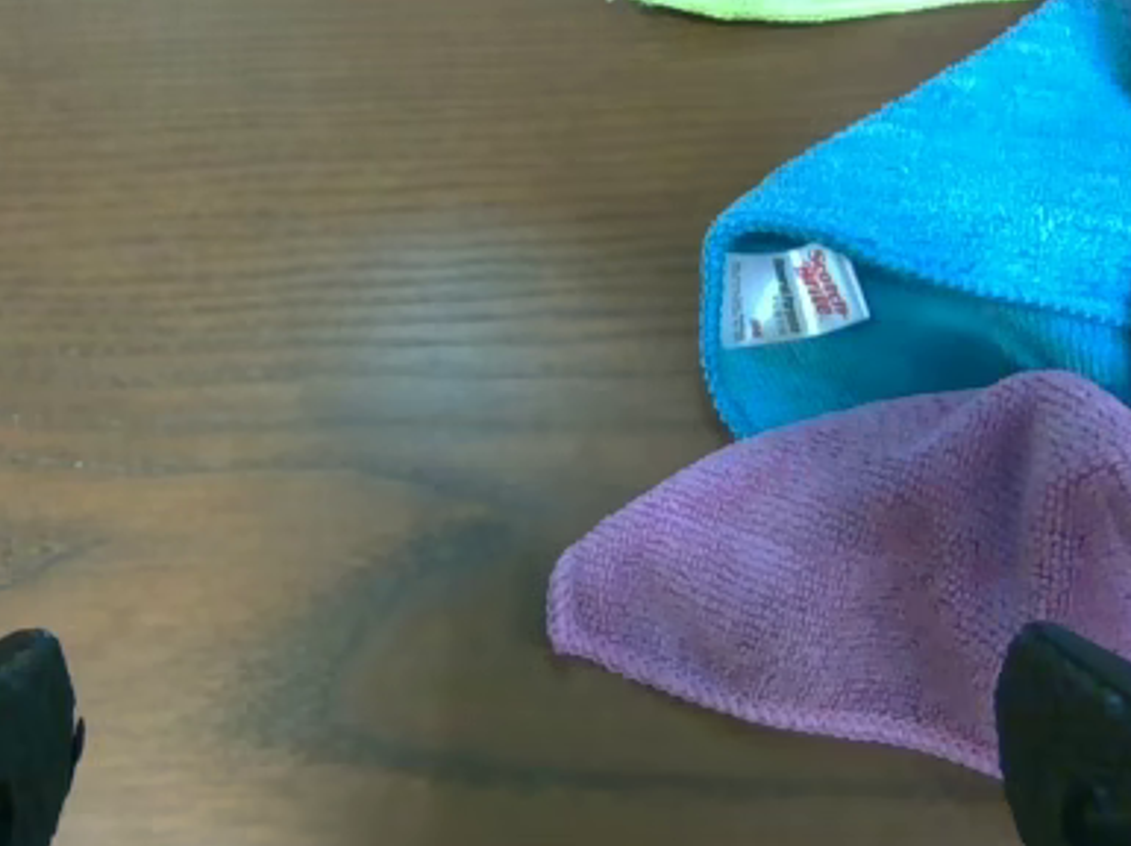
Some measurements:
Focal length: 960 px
Which side, right or left, should the arm veer to avoid clipping the blue cloth at column 994, row 195?
a: left b: right
a
If the white tag at column 794, row 292 were slid sideways to the farther side edge of the photo, which edge would it reach, left or right?
a: right b: left
b
